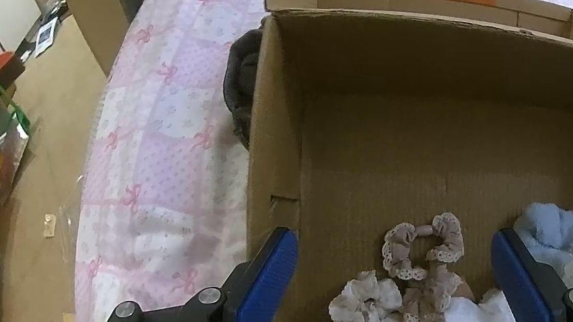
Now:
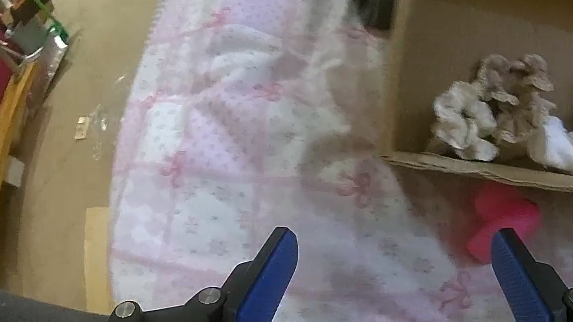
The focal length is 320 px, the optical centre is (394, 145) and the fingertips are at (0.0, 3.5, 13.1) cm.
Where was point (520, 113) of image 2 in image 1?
[426, 291]
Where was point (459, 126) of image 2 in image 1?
out of view
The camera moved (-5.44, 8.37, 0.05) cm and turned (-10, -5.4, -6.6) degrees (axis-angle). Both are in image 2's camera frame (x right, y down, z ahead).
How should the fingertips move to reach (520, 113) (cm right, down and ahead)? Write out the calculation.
Match in image 1: (426, 291)
Lens distortion: too large to triangulate
Depth ≈ 20.2 cm
Right of the camera ≈ 8.4 cm
Down from the camera ≈ -2.1 cm
From the fingertips = (right, down, depth) - fingertips = (8.4, -2.1, 20.2) - (0.0, 3.5, 13.1) = (8.4, -5.6, 7.1) cm
Is that point where the fingertips would close? no
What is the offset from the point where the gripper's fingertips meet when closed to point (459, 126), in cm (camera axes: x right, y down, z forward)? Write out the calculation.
Match in image 1: out of view, so can't triangulate
Depth ≈ 18.7 cm
Right of the camera = (x - centre x) · depth / focal length = (459 - 394) · 18.7 / 320 = 3.8 cm
Down from the camera = (y - centre y) · depth / focal length = (126 - 145) · 18.7 / 320 = -1.1 cm
From the fingertips = (right, down, depth) - fingertips = (3.8, -1.1, 18.7) - (0.0, 3.5, 13.1) = (3.8, -4.6, 5.6) cm
Is that point where the fingertips would close? no
